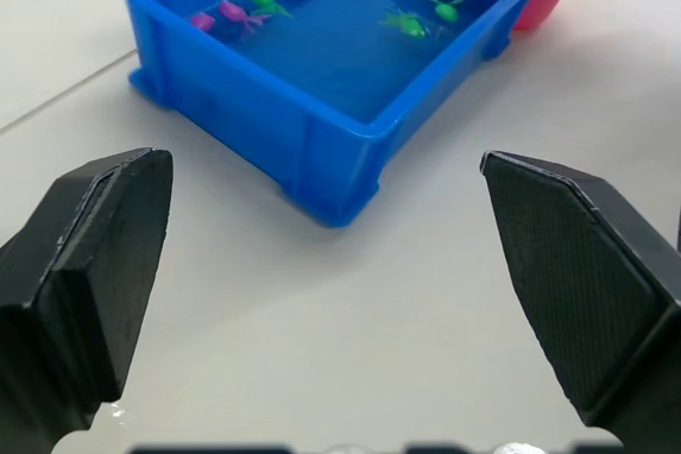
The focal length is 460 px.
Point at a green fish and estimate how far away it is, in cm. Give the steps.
Pixel: (408, 23)
Opposite edges: (387, 14), (428, 32)
Apparent span = sqrt((428 - 387)^2 + (32 - 14)^2) = 45 px
True span ≈ 3.8 cm
Depth = focal length * true span / apparent span = 460 * 3.8 / 45 = 38.8 cm
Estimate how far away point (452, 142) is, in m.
0.315
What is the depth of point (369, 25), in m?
0.378
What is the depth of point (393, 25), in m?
0.383
